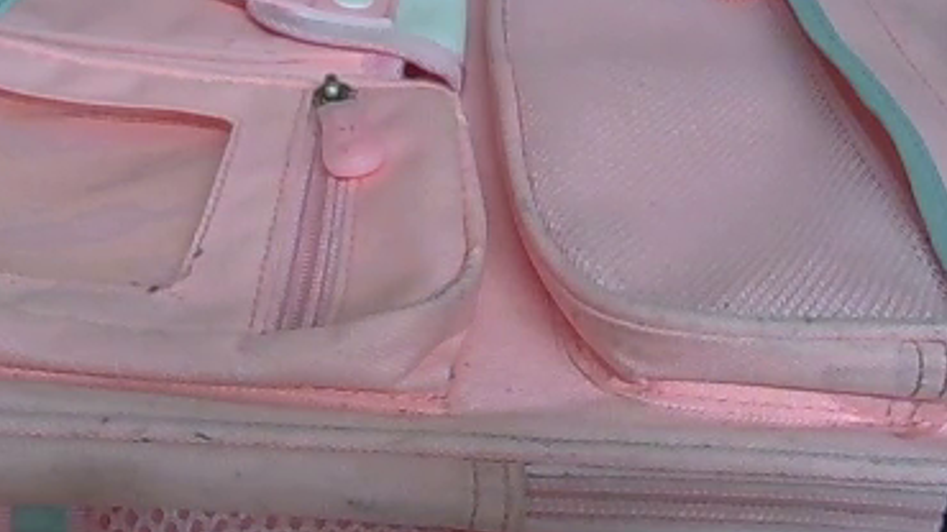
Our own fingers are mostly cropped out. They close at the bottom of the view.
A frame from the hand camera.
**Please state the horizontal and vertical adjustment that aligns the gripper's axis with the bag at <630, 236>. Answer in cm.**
Aligning the claw with the bag at <630, 236> in the tool frame takes 3.7 centimetres right and 3.6 centimetres down.

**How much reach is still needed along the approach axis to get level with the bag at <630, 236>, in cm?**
In the pointing direction, the distance still to close between the jaws and the bag at <630, 236> is 10.6 centimetres.

